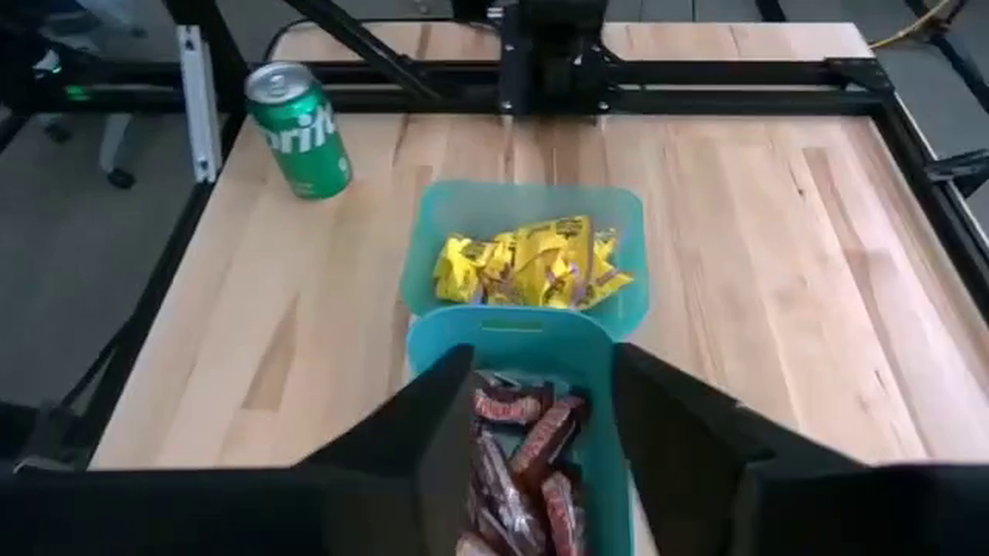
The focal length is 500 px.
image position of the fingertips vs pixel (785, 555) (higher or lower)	higher
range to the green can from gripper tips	39.5cm
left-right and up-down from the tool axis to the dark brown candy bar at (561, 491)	right: 2.8cm, down: 20.0cm
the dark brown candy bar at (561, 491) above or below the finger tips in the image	below
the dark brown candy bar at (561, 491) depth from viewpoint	34.0cm
